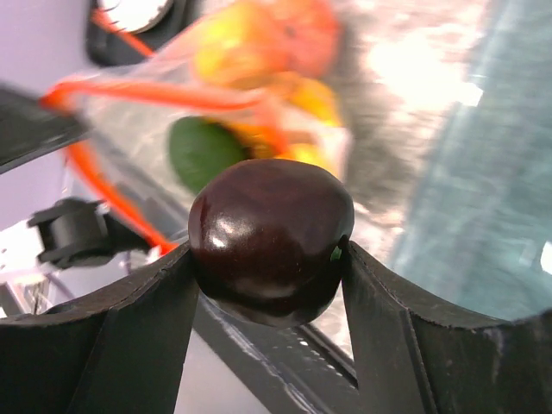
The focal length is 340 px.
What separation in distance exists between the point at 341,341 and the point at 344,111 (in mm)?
237

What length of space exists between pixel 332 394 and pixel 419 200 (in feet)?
0.756

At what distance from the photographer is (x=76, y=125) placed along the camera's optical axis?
0.179 metres

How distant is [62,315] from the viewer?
67 mm

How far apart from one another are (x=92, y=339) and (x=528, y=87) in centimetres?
30.4

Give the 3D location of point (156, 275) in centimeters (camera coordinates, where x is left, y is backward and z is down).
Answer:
(3.7, -9.9, 2.1)

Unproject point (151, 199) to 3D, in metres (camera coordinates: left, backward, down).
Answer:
(0.207, -0.534, -0.009)

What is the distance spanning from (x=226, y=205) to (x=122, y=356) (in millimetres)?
55

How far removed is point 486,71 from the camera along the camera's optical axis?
260 mm

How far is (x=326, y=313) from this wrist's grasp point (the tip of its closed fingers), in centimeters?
24.4

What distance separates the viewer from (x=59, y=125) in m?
0.176

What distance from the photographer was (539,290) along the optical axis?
0.253 meters

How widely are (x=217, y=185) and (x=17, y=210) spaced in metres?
0.755

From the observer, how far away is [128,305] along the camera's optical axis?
0.079 metres

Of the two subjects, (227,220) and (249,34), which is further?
(249,34)

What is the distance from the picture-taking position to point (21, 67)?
54.8cm

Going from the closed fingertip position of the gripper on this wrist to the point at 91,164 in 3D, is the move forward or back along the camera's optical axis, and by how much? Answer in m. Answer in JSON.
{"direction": "forward", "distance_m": 0.054}

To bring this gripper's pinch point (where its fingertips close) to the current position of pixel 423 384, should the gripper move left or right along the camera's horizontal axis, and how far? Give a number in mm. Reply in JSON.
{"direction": "right", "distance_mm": 32}

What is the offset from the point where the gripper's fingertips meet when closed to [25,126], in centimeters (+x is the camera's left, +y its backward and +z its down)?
(12.6, -2.2, -5.9)

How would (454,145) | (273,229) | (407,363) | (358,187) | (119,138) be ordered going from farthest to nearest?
(119,138) → (358,187) → (454,145) → (273,229) → (407,363)

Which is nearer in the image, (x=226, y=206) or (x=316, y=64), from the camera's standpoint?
(x=226, y=206)

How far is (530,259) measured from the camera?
255 millimetres

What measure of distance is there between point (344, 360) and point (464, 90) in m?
0.283

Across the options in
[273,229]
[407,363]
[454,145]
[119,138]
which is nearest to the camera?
[407,363]

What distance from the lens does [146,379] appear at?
88mm

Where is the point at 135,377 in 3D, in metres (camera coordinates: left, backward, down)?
(0.036, -0.082, 0.042)

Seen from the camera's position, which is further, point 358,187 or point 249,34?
point 358,187
